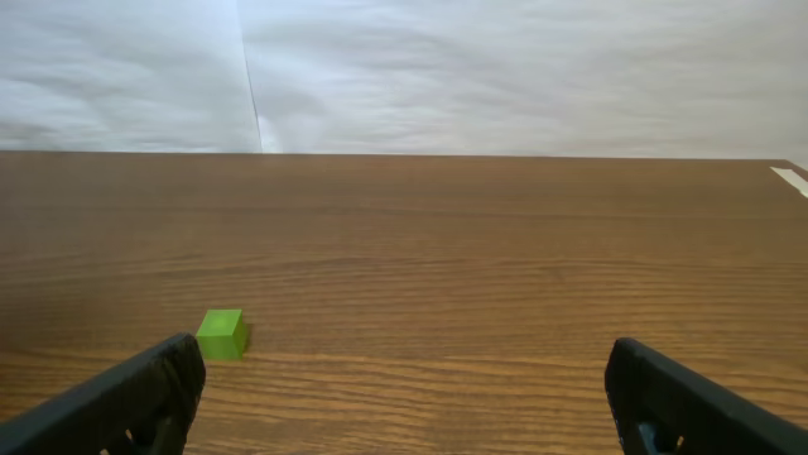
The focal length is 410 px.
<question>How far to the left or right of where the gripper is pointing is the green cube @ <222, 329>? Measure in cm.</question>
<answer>14.0 cm to the left</answer>
